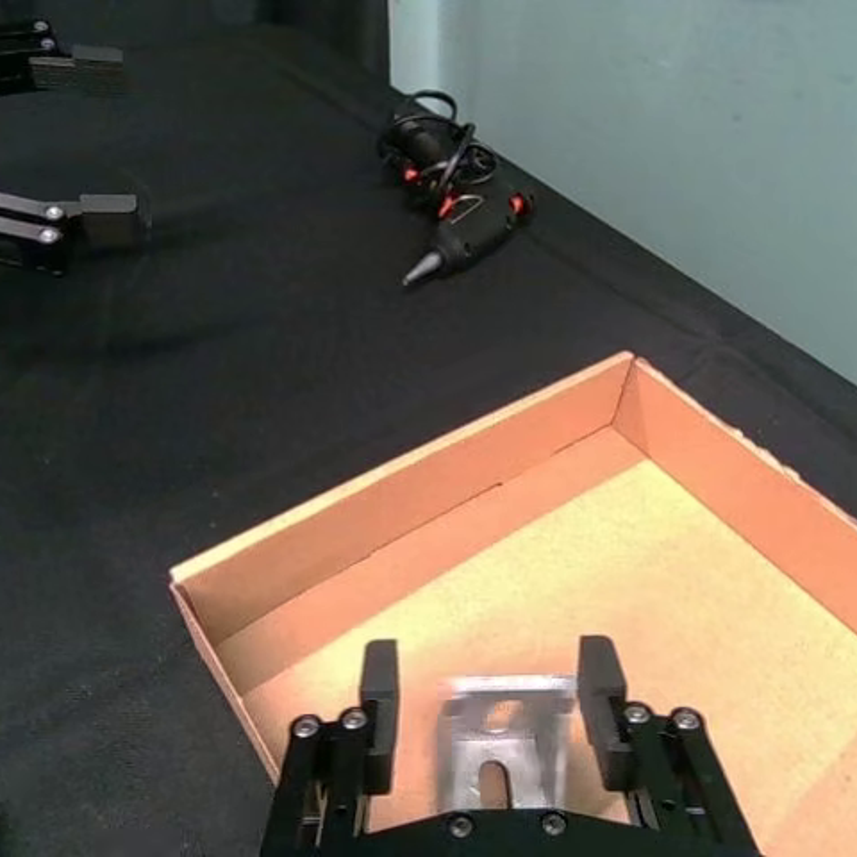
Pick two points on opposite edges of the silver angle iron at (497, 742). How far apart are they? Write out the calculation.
True size: about 3.8 cm
Opposite edges: (440, 742), (565, 742)
Size in pixels = 565 - 440 = 125 px
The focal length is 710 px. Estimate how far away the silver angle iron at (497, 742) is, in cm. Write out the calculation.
Depth = focal length * true size / size in pixels = 710 * 3.8 / 125 = 21.6 cm
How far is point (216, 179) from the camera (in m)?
0.46
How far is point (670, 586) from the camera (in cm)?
26.2
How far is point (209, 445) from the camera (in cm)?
29.6
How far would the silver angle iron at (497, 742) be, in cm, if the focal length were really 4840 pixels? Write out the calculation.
Depth = focal length * true size / size in pixels = 4840 * 3.8 / 125 = 147.1 cm
